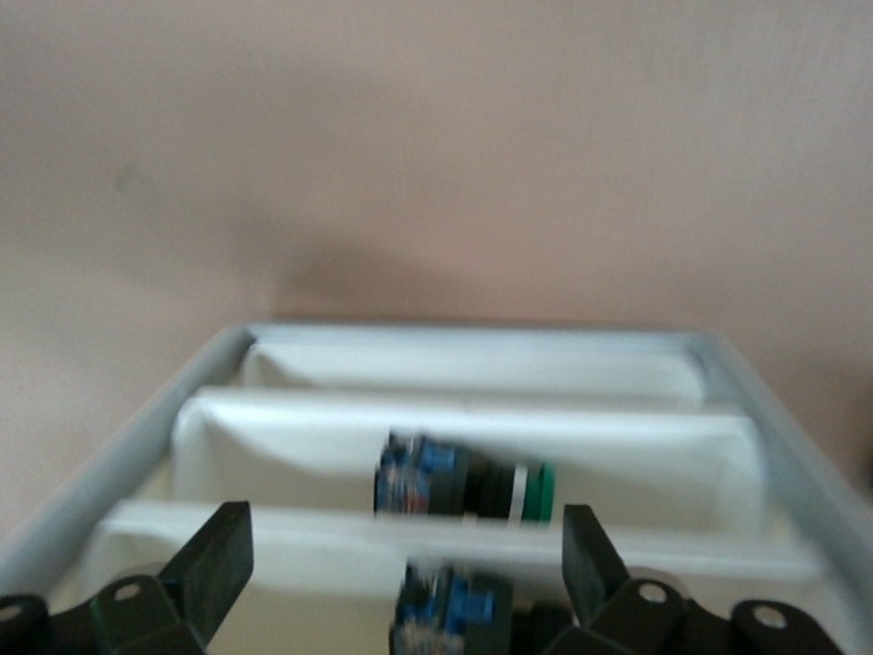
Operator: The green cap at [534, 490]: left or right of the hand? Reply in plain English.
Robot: To line up with the green cap at [534, 490], the gripper must shift right.
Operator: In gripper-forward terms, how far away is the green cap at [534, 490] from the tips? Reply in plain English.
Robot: The fingertips would draw level with the green cap at [534, 490] after a forward move of 56 millimetres.
